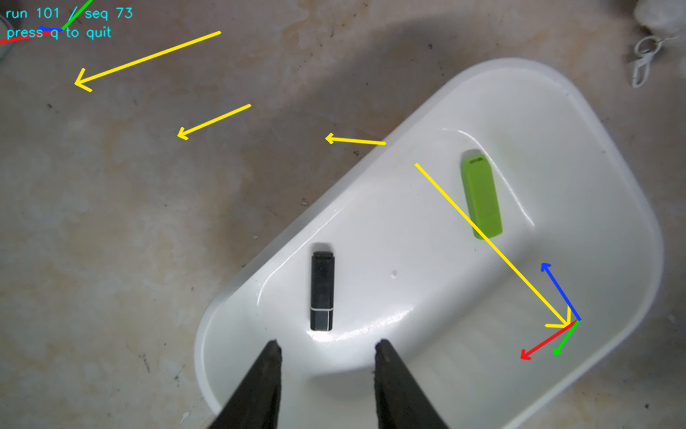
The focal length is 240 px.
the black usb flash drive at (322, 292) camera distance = 179 millimetres.
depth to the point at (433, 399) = 165 millimetres.
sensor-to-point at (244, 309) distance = 186 millimetres.
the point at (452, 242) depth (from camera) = 186 millimetres.
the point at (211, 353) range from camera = 136 millimetres.
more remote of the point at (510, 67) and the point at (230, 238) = The point at (230, 238).
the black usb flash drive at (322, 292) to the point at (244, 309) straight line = 63 millimetres.
